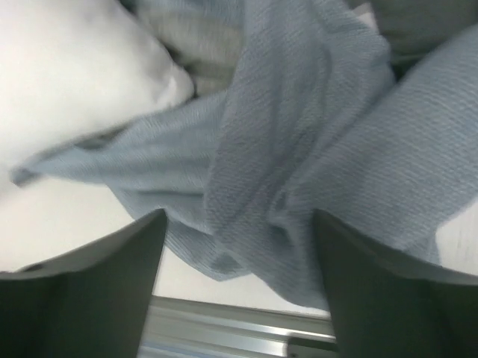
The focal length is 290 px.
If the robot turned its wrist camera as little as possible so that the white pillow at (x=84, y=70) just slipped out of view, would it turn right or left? right
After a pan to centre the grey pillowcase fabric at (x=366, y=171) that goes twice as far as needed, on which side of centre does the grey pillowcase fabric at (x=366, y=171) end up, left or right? left
